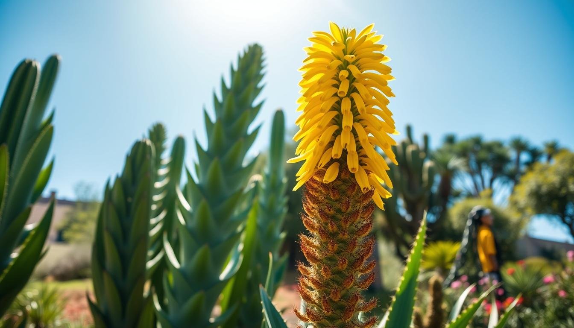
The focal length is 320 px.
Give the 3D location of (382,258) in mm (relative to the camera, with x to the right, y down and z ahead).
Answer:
(6442, 6328, 21609)

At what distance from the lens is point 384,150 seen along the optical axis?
1025 millimetres

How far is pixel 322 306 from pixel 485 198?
18181 mm

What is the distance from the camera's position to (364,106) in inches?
39.4

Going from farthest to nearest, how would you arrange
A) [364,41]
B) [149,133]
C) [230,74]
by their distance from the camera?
[149,133], [230,74], [364,41]

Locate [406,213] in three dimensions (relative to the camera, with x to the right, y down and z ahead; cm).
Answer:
(533, 222, 1435)

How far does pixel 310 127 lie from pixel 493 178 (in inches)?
1454

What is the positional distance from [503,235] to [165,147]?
47.9ft

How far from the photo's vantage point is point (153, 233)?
8.80 ft

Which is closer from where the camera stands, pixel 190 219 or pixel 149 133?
pixel 190 219

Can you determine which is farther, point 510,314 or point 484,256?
point 484,256

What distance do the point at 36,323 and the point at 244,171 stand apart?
5.17 metres

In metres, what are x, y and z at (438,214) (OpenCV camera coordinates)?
(7.09, 2.34, 15.02)

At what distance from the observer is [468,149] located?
31422mm

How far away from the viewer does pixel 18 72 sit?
6.87ft

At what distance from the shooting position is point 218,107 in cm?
238

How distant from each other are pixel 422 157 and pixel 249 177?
1327cm

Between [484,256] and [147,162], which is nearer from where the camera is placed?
[147,162]

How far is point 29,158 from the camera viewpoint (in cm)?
194

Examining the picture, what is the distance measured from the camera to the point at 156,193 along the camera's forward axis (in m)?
3.13

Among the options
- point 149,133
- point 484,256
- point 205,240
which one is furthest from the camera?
point 484,256

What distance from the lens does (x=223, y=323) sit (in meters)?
2.01

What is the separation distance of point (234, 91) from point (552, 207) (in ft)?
63.4
